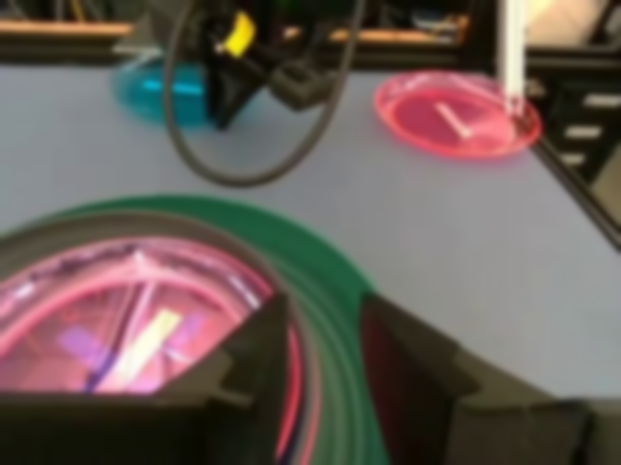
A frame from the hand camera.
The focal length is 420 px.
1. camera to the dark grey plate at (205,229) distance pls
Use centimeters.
Approx. 22.3 cm.
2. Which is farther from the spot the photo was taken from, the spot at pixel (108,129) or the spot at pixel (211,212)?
The spot at pixel (108,129).
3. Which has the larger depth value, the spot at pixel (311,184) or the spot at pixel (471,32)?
The spot at pixel (471,32).
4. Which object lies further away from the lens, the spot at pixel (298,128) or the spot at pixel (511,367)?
The spot at pixel (298,128).
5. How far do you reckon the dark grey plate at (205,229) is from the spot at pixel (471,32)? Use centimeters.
Approx. 45.3 cm.
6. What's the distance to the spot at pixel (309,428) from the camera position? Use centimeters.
Approx. 15.9 cm.
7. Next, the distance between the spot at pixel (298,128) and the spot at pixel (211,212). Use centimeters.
Approx. 19.3 cm.
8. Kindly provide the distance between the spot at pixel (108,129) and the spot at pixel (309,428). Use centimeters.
Approx. 34.1 cm.
